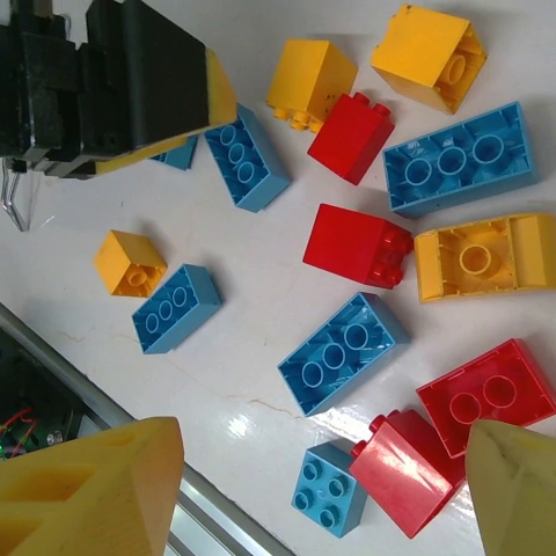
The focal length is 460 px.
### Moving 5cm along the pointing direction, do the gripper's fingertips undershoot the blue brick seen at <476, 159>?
yes

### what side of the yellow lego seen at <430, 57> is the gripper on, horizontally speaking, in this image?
left

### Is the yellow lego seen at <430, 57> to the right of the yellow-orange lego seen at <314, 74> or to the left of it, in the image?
right

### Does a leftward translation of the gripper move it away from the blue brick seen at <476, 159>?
yes

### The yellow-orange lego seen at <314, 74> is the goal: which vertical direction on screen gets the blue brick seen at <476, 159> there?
up

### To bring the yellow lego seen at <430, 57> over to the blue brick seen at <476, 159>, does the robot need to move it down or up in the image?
down

